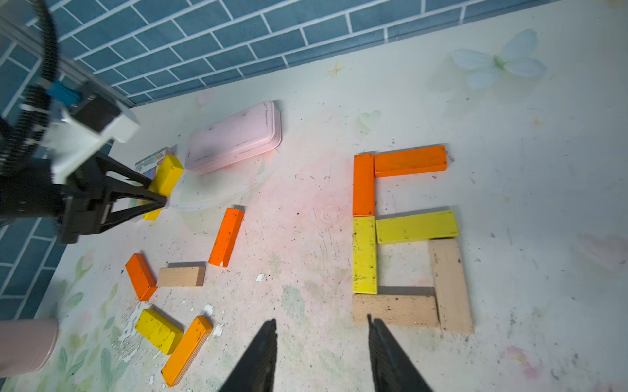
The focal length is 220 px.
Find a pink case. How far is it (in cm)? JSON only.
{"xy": [247, 134], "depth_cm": 39.9}
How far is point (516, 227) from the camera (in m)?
0.245
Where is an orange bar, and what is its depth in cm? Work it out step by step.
Location: (426, 159)
Edge pixels: (408, 150), (411, 174)
Size in the image = √((411 − 408)² + (174 − 150)²) = 24 px
True size ≈ 3.1 cm
Distance = focal length × true size ÷ size in the image = 220 × 3.1 ÷ 24 = 28.4 cm
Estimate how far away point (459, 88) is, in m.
0.324
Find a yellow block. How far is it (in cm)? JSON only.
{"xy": [365, 247], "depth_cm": 27.9}
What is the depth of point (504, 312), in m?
0.224
